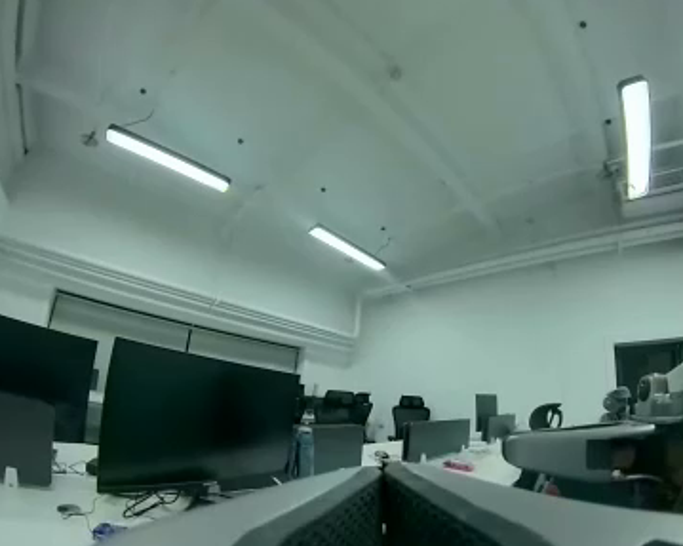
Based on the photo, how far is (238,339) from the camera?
13.576ft

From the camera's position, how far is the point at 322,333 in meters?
4.530

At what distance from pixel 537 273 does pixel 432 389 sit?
209.1 cm

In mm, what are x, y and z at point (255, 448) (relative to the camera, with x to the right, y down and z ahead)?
(-289, 548, 805)

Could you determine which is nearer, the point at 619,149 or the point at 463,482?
the point at 463,482

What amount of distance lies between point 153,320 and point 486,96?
438.5 centimetres

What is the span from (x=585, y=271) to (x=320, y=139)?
10.929ft

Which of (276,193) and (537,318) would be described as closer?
(537,318)

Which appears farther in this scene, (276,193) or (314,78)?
(276,193)

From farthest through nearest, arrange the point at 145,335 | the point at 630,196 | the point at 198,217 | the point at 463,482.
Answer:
the point at 198,217 → the point at 145,335 → the point at 630,196 → the point at 463,482

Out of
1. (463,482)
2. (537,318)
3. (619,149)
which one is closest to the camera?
(463,482)

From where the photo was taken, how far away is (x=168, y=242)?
11.296ft

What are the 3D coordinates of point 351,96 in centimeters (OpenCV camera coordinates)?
(5.3, -155.6, 240.1)

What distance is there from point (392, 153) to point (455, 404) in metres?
3.098

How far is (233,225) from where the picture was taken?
3.966m

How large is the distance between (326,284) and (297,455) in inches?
157.46

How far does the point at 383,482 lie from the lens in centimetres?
8.8

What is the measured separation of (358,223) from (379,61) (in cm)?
216.6

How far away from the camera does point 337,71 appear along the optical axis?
82.89 inches

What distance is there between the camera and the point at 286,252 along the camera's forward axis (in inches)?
178.22

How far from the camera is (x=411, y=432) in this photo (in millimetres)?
1439

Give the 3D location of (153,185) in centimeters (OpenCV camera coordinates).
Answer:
(-239.3, -116.9, 341.8)

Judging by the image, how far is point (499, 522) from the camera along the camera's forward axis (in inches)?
1.83
